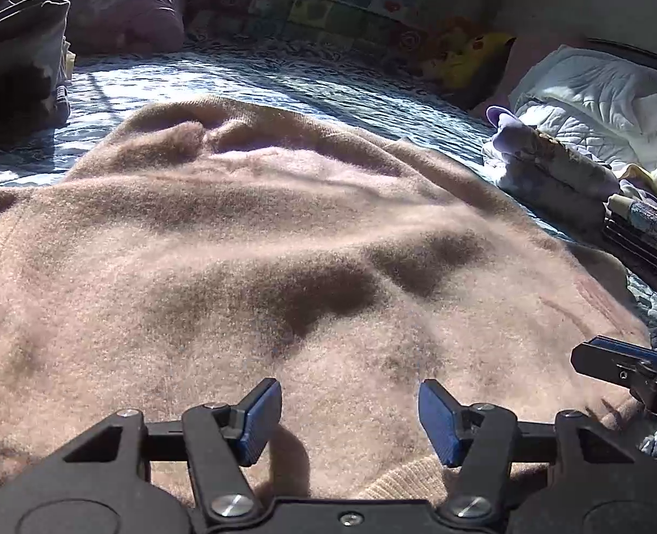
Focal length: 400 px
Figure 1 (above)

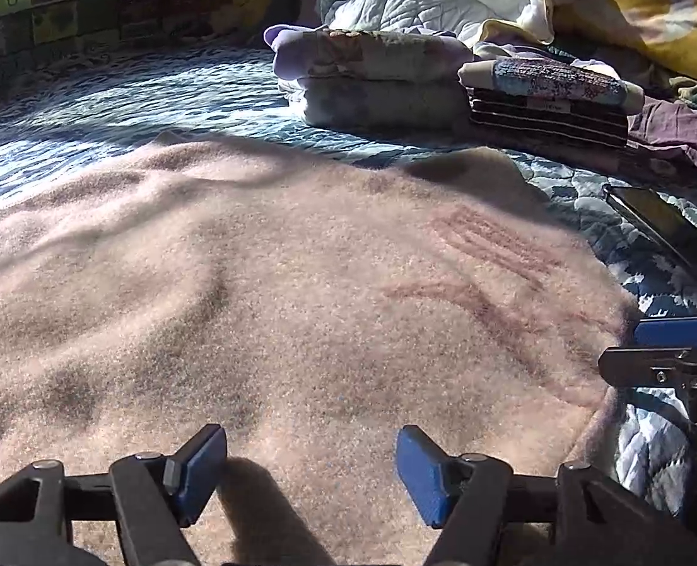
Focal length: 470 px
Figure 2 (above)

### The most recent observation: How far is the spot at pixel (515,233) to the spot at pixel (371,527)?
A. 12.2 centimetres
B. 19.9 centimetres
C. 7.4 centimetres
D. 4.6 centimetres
B

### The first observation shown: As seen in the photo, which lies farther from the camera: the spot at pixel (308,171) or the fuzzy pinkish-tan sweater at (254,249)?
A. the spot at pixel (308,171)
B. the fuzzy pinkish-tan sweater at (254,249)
A

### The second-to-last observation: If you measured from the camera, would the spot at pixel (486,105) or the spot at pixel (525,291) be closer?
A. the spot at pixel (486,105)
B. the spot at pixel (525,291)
B

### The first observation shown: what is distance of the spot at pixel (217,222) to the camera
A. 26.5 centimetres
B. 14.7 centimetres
A

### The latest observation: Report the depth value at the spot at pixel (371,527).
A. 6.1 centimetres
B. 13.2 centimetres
B

